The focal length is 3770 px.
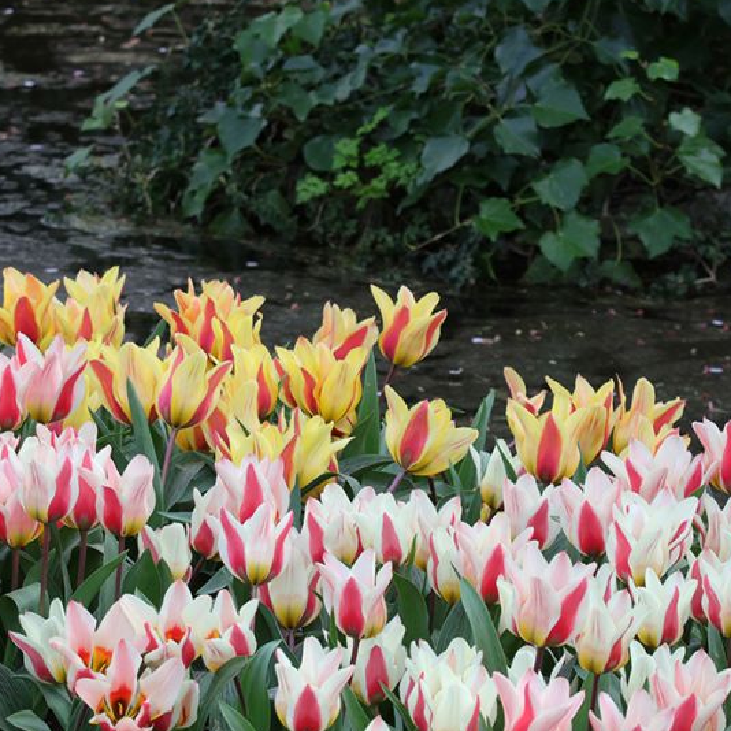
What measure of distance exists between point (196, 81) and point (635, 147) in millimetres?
2286

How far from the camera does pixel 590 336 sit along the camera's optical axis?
10.7 metres

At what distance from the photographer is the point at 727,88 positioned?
11.8 metres

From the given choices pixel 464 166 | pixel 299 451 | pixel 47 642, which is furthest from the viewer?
pixel 464 166

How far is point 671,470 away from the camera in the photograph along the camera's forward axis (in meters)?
5.30

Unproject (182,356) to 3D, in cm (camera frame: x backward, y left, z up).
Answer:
(-550, 27, 1)

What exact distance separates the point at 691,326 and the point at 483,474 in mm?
5378

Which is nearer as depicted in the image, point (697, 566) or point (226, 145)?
point (697, 566)

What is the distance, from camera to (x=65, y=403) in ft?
18.2

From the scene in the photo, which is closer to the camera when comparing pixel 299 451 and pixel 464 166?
pixel 299 451

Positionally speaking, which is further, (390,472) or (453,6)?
(453,6)

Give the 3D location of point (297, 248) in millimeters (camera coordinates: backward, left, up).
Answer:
(-12111, 218, 376)

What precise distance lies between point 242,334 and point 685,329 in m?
4.88

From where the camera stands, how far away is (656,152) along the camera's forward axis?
1173cm

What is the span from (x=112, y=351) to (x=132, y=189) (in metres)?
7.09

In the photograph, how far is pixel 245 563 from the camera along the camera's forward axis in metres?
4.63

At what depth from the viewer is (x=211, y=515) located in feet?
16.4

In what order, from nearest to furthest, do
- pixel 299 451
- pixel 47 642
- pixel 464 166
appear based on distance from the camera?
pixel 47 642 → pixel 299 451 → pixel 464 166

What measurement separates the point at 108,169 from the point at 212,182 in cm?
156

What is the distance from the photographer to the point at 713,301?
37.6 ft

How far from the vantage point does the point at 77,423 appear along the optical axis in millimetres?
5834

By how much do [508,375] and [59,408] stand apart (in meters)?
0.69

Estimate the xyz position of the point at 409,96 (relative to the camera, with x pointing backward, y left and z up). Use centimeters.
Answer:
(-1154, -14, 82)
